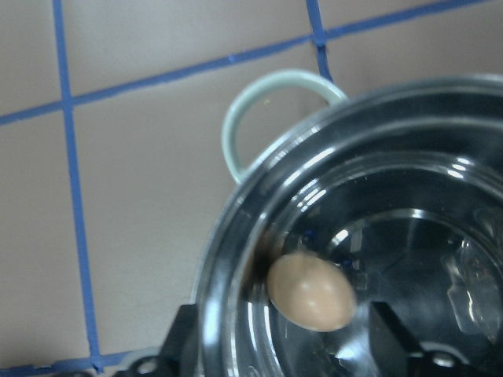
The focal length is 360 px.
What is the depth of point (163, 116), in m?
0.334
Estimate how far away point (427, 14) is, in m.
0.303
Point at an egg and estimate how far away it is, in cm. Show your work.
Pixel: (310, 290)
Endpoints: (295, 324), (327, 261)
Size in the image = √((327 − 295)² + (324 − 261)²) = 71 px
True size ≈ 4.4 cm
Distance from the camera = focal length × true size / size in the image = 360 × 4.4 / 71 = 22.3 cm
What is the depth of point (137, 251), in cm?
32.4
